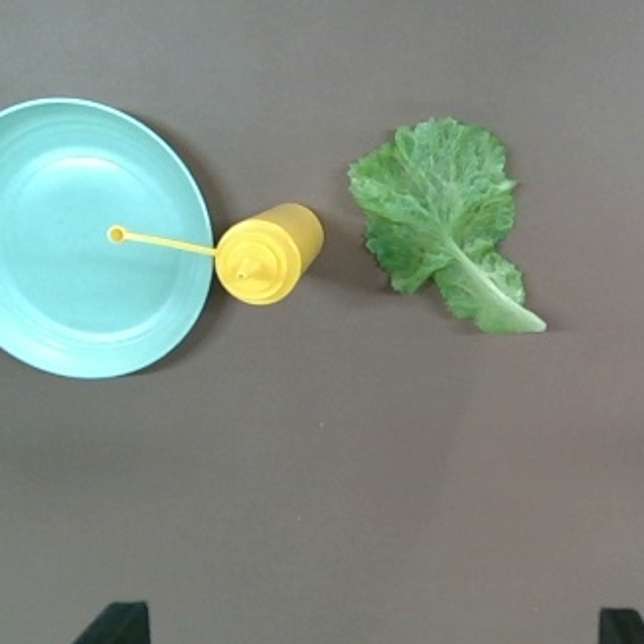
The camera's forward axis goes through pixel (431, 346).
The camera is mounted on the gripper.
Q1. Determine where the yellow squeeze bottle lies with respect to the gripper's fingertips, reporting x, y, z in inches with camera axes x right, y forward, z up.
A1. (-3.1, 9.9, 4.4)

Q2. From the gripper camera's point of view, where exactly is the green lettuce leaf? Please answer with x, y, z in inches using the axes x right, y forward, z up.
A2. (0.1, 21.2, 4.3)

